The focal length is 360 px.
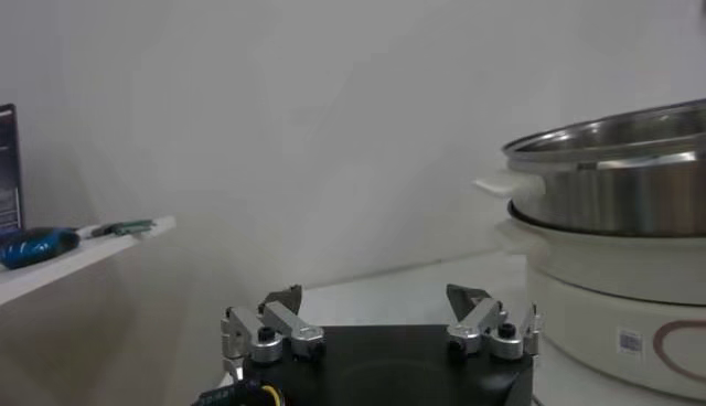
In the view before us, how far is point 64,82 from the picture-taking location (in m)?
0.679

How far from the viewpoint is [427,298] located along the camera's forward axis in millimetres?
571

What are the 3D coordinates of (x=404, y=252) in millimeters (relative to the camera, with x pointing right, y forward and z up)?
(94, 712, -89)

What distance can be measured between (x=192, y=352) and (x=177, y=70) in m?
0.577

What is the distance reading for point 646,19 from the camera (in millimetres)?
608

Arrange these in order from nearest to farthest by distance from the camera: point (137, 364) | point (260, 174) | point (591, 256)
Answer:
point (591, 256)
point (260, 174)
point (137, 364)

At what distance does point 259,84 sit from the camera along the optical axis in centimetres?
66.2

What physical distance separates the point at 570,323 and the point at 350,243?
42.8 centimetres

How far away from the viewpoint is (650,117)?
1.516 ft

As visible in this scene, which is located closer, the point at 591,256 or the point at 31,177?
the point at 591,256

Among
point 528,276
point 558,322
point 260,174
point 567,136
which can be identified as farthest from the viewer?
point 260,174

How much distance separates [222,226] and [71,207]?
31.5 centimetres

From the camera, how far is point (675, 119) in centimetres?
44.8

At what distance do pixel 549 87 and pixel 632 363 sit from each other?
1.611 ft

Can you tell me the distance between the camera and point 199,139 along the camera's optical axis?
68.8cm

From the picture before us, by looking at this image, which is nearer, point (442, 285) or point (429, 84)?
point (442, 285)

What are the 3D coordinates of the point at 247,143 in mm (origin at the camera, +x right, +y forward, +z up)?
(-206, 685, 118)

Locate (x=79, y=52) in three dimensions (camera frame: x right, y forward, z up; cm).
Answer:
(-51.4, 66.6, 28.6)

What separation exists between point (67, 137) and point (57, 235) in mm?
379

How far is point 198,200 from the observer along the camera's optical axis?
2.333 feet

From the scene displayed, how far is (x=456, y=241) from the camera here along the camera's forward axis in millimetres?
703
